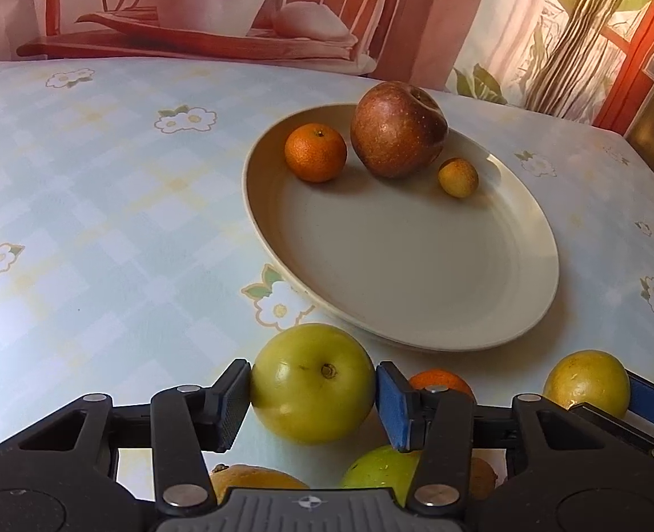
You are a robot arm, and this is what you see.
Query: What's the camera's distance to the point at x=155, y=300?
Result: 19.5 cm
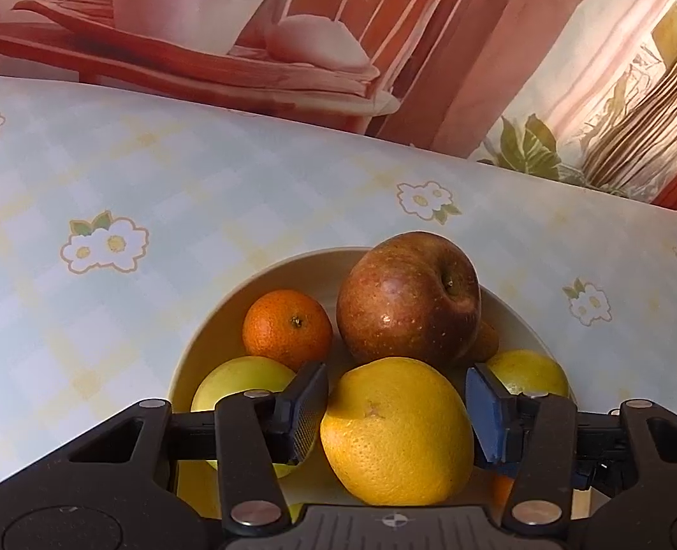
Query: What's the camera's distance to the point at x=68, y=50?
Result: 34.4 cm
